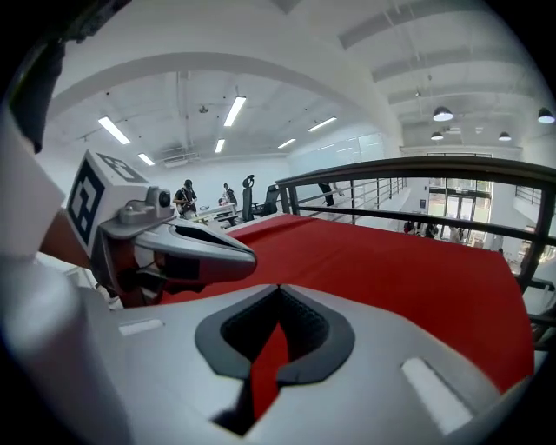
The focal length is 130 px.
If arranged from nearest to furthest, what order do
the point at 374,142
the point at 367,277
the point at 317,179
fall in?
the point at 367,277
the point at 317,179
the point at 374,142

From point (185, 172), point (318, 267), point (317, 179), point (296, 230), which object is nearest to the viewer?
point (318, 267)

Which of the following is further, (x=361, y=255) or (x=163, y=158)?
(x=163, y=158)

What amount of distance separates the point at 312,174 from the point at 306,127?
5.92 metres

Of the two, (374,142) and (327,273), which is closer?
(327,273)

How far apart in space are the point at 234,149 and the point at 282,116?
2.64 m

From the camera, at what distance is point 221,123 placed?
3912mm

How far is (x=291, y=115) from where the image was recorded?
14.178 ft

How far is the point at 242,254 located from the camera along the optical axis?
0.344ft

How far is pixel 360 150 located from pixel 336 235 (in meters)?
5.27

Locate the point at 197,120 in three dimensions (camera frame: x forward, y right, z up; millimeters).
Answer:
(3223, -2668, 3261)

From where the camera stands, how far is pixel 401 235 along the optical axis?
1.156ft

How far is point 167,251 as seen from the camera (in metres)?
0.07

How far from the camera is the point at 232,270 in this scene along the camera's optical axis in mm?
96

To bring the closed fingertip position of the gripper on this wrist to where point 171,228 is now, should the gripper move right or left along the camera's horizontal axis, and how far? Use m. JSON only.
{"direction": "left", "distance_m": 0.094}

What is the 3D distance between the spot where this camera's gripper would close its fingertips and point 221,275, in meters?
0.04

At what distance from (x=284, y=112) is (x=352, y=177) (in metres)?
5.20

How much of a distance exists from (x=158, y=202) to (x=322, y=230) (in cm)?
53.1

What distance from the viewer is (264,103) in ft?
11.01

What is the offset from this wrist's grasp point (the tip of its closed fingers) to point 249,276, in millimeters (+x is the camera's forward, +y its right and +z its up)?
(230, -75, -99)

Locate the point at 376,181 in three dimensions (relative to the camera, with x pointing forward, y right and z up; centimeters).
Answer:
(245.1, 212.9, 87.5)

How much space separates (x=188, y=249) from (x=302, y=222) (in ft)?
2.05

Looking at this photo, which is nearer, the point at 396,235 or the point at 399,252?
the point at 399,252

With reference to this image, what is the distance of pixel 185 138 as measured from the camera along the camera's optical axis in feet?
12.80

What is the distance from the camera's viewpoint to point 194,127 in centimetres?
353.5

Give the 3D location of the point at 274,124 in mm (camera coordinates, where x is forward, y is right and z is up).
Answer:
(4945, -254, 4166)

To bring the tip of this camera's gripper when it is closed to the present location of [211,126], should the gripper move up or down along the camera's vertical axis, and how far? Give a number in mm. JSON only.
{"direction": "up", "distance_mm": 3502}
